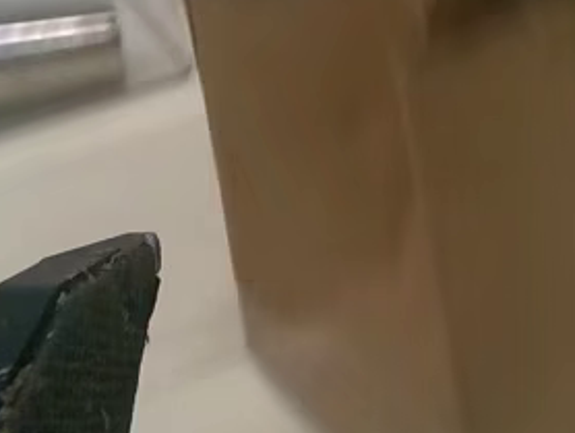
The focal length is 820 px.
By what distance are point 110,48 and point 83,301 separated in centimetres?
36.6

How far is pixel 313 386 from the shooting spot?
0.22 meters

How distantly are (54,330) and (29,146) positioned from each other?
1.073 ft

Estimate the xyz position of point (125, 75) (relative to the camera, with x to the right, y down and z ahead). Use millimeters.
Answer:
(-83, -73, 430)

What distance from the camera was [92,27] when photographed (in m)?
0.42

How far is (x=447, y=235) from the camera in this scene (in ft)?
0.45

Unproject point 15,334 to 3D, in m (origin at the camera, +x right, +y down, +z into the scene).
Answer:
(-0.023, 0.010, 0.073)

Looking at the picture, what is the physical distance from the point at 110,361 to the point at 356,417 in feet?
0.39

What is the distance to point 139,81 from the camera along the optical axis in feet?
1.38

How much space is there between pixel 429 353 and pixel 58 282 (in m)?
0.09

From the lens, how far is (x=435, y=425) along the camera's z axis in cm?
16.6

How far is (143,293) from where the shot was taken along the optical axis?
101 millimetres

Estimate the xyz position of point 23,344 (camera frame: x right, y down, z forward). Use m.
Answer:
(-0.022, 0.011, 0.072)

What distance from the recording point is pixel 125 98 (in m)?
0.41

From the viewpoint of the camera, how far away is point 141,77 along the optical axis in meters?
0.42

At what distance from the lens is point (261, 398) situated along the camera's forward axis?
23.7 centimetres
